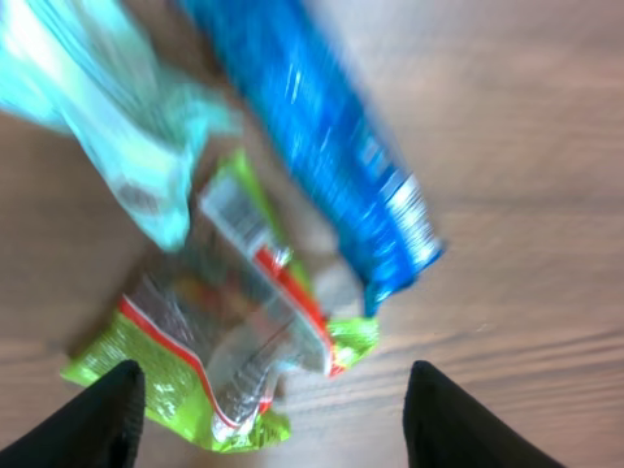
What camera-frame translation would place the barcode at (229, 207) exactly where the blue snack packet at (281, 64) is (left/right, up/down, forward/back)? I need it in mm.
24 mm to the right, then 55 mm up, then 37 mm back

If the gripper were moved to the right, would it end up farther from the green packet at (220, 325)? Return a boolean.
true

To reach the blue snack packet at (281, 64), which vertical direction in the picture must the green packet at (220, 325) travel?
up

